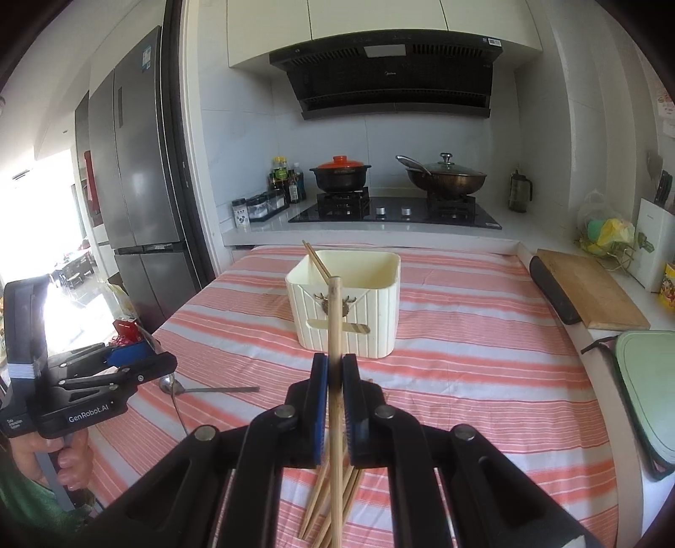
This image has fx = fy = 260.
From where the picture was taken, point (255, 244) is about 90.4 centimeters away.
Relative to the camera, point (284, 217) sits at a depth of 101.4 centimeters.
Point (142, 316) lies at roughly 143.1 centimeters from the camera.
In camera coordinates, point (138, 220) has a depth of 97.5 centimeters.
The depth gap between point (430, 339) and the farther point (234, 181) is 55.3 centimeters.
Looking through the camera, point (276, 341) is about 45.0 centimeters away.
